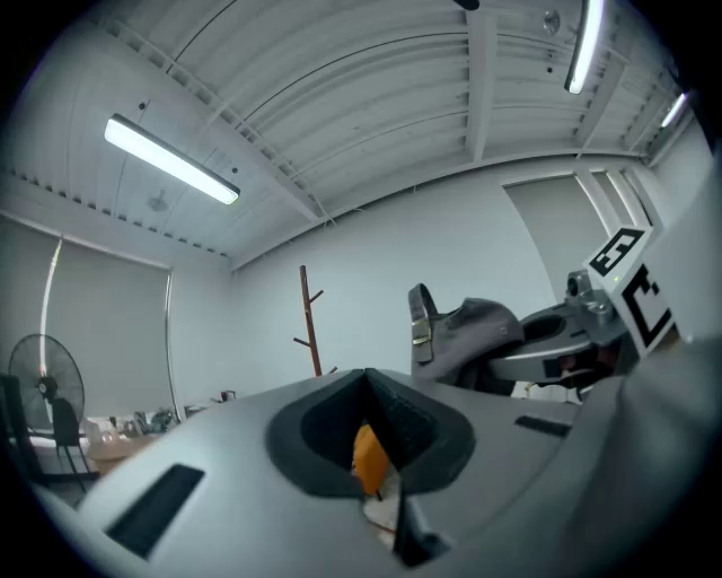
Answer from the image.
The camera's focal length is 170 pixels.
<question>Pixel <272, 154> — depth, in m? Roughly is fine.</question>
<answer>1.2 m</answer>
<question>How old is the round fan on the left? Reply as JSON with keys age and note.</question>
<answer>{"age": null, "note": "can't tell the fan's age from a photo"}</answer>
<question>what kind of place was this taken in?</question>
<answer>an indoor room or workshop with white walls</answer>
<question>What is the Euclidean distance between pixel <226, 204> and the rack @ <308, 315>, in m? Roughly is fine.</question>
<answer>1.8 m</answer>
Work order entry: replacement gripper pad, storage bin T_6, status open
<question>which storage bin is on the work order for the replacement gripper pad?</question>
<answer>The work order lists storage bin T_6.</answer>
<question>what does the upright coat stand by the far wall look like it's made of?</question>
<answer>It looks like it's made of brown wood.</answer>
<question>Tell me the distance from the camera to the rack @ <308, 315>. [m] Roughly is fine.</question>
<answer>0.8 m</answer>
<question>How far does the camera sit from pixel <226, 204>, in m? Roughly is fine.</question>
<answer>1.5 m</answer>
